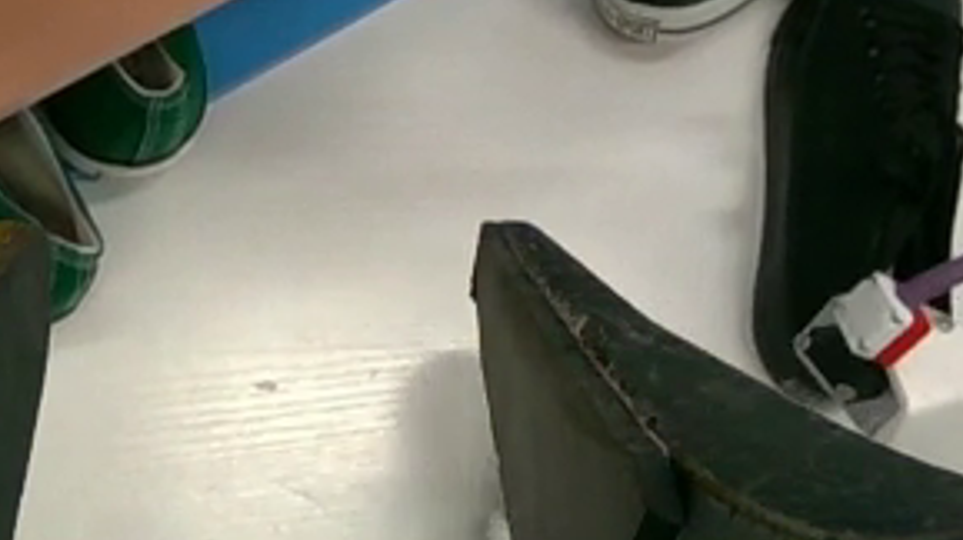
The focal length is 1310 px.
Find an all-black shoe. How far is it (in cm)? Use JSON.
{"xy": [861, 98], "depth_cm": 59.5}
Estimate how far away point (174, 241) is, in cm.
52.6
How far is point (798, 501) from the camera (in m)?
0.069
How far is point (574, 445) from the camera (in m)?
0.100
